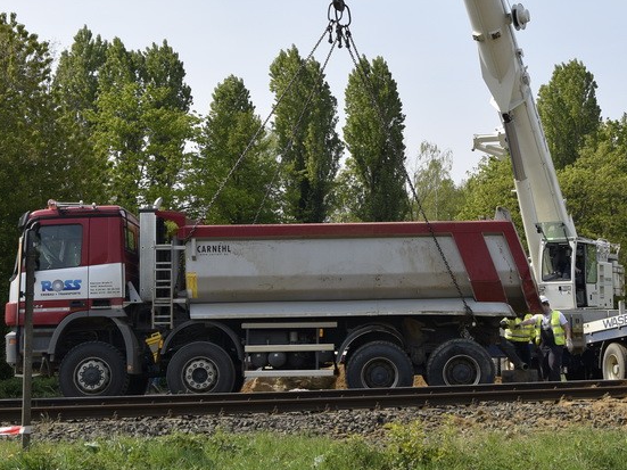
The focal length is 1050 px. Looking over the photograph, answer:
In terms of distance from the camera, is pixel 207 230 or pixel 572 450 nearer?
pixel 572 450

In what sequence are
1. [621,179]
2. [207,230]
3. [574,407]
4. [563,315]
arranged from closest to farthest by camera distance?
[574,407]
[207,230]
[563,315]
[621,179]

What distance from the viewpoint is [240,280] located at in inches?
596

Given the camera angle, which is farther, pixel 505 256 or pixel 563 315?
pixel 563 315

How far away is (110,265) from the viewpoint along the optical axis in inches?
606

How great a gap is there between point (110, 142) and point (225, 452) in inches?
1376

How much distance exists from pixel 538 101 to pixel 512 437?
1735 inches

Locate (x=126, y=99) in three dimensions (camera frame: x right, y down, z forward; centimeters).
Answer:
(-782, -571, 4472)

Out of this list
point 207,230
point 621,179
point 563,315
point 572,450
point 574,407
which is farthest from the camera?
point 621,179

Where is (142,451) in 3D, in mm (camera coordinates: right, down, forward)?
(-1450, 1844, 9196)

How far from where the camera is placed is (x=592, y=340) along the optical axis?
18313mm

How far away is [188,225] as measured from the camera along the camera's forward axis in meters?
15.7

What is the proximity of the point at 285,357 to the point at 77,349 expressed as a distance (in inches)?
117

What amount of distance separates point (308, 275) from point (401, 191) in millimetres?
31434

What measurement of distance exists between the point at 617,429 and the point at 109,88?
146 feet

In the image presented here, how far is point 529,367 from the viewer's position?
18.2 meters

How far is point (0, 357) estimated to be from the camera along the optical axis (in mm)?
26179

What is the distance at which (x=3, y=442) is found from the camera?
9977mm

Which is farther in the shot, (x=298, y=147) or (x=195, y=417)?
(x=298, y=147)

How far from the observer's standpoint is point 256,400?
531 inches

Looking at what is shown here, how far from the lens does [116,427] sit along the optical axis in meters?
11.4

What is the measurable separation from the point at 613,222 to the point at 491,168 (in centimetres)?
754

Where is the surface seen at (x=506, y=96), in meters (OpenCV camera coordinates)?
(3.59, -2.57, 19.22)
